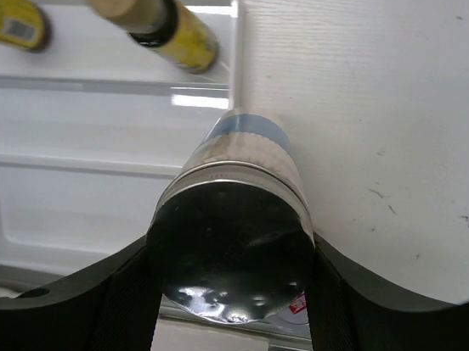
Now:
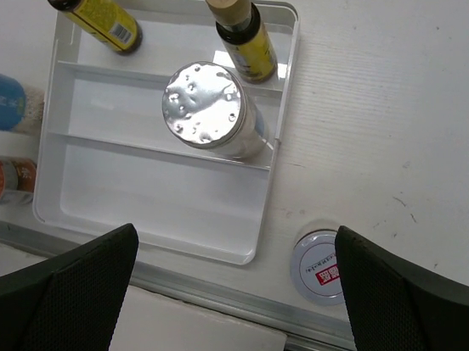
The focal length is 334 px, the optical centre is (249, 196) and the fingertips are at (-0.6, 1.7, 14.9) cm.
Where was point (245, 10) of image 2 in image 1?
[151, 10]
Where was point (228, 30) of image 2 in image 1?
[139, 32]
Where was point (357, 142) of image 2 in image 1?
[324, 131]
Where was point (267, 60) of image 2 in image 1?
[203, 50]
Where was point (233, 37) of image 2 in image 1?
[149, 39]
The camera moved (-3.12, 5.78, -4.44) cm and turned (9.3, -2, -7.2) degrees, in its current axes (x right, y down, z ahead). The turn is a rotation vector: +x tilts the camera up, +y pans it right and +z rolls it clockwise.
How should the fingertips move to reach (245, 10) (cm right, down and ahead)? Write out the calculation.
In image 1: (151, 10)
Lens distortion: small
With the camera's turn undone = (151, 10) rotated by (-9.3, 2, 7.2) degrees = (189, 68)
Parallax in y = 68 - 10 = 58 px
Pixels from centre = 68 - 196 = -128 px
Depth = (focal length × move down - pixels from centre × move ahead) / parallax = (334 × 5.78 - (-128) × (-4.44)) / 58 = (1930.52 - 568.32) / 58 = 1362.2 / 58 = 23.5 cm
Right of the camera ≈ -0.3 cm
Down from the camera ≈ -13.3 cm
From the fingertips = (right, down, depth) - fingertips = (-0.3, -13.3, 23.5) - (-0.6, 1.7, 14.9) = (0.3, -15.0, 8.6) cm
Is that point where the fingertips would close? no
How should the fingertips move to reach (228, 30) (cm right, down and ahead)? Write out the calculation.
In image 1: (139, 32)
Lens distortion: small
With the camera's turn undone = (139, 32) rotated by (-9.3, 2, 7.2) degrees = (175, 85)
Parallax in y = 85 - 30 = 55 px
Pixels from centre = 85 - 196 = -111 px
Depth = (focal length × move down - pixels from centre × move ahead) / parallax = (334 × 5.78 - (-111) × (-4.44)) / 55 = (1930.52 - 492.84) / 55 = 1437.68 / 55 = 26.1 cm
Right of the camera ≈ -1.7 cm
Down from the camera ≈ -13.1 cm
From the fingertips = (right, down, depth) - fingertips = (-1.7, -13.1, 26.1) - (-0.6, 1.7, 14.9) = (-1.1, -14.8, 11.2) cm
Is that point where the fingertips would close? no
